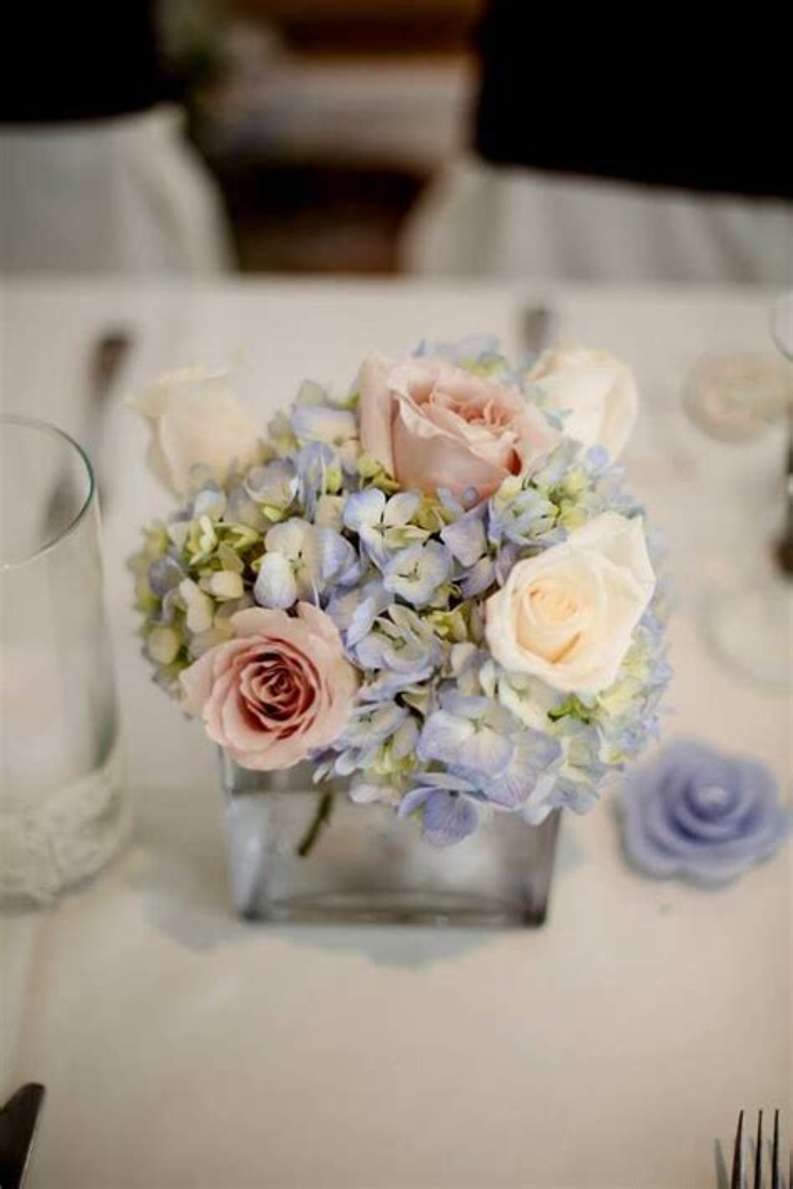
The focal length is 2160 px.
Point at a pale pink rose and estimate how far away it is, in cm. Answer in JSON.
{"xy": [447, 425], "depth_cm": 65.3}
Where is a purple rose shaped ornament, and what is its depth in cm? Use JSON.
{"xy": [701, 815], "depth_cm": 77.4}
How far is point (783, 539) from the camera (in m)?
0.883
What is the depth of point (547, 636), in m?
0.624
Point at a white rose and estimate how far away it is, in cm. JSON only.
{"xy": [574, 606], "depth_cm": 62.9}
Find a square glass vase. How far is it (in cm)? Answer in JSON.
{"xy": [373, 858], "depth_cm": 74.1}
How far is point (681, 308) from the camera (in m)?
0.991
